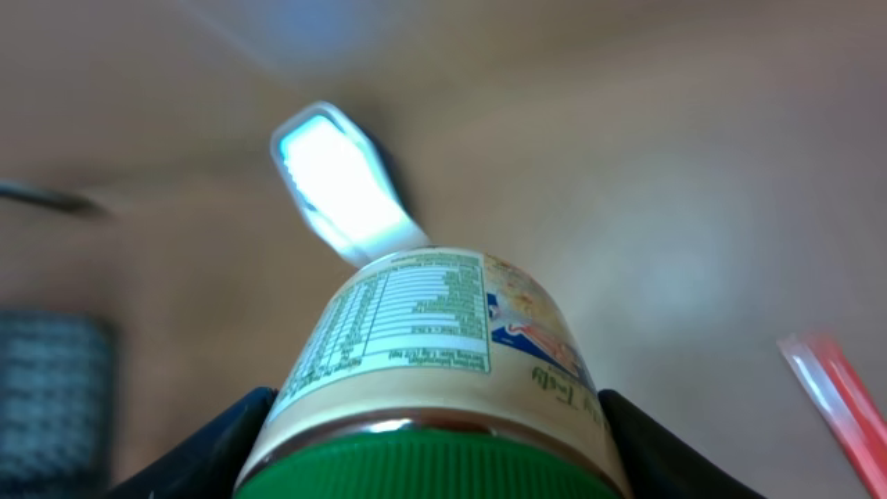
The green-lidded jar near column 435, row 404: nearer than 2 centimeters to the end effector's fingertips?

No.

